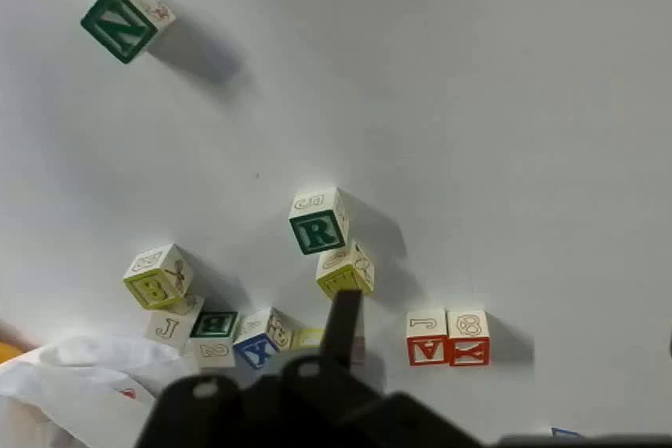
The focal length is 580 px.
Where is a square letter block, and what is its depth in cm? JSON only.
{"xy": [318, 218], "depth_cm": 36.9}
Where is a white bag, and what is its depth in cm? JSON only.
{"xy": [40, 404], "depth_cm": 34.0}
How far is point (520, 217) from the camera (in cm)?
40.5
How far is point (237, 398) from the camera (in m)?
0.108
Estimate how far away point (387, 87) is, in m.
0.353
